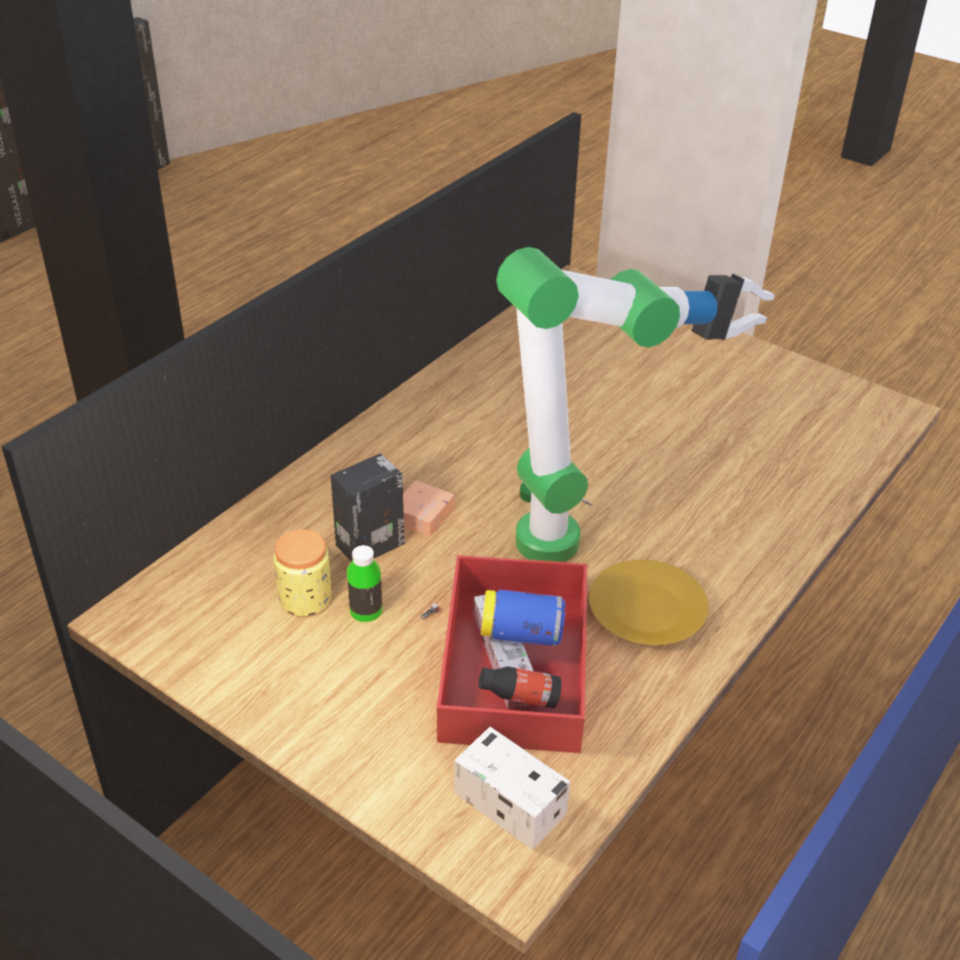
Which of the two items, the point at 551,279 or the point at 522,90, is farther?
the point at 522,90

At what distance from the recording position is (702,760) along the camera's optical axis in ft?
8.125

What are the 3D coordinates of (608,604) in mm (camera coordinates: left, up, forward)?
(-199, -193, 1922)

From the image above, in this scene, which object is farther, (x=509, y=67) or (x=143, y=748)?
(x=509, y=67)

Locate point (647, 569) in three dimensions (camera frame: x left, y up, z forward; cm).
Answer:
(-26.7, -14.3, 197.5)

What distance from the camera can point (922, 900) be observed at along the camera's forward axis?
224.9cm

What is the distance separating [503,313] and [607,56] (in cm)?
313.0

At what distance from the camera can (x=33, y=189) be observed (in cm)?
270.9

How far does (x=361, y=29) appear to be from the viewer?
461.3cm

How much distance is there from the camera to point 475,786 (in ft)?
5.283

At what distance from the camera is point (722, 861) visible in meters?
2.302

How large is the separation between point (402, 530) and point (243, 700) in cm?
39.3

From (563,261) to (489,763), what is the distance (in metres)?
1.390

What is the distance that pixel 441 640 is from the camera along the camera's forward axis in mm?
1869

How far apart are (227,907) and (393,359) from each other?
124.7cm

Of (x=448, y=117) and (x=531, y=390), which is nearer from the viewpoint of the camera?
(x=531, y=390)

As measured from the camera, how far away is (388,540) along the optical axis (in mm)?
1998
